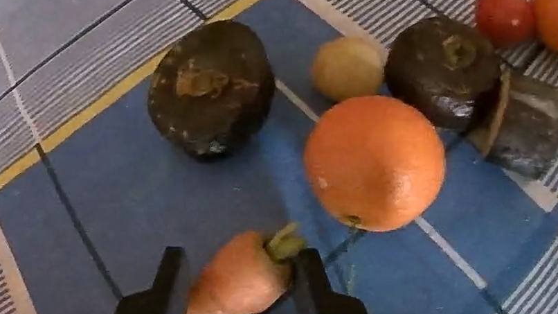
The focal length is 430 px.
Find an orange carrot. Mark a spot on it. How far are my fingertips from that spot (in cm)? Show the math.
Where the fingertips would meet: at (238, 257), depth ≈ 13.1 cm
Orange carrot: at (239, 282), depth ≈ 11.7 cm
Forward = object depth - fingertip depth = 11.7 - 13.1 = -1.4 cm
Right of the fingertips ≈ 0.0 cm
Down from the fingertips ≈ 0.4 cm
Total distance = √(forward² + right² + down²) = √((-1.4)² + 0.0² + 0.4²) = 1.5 cm
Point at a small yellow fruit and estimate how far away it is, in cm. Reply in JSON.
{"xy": [347, 66], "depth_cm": 13.6}
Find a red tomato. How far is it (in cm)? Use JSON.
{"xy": [504, 14], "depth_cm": 13.3}
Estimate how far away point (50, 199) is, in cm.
15.9
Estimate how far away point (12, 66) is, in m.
0.200
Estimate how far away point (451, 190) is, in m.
0.129
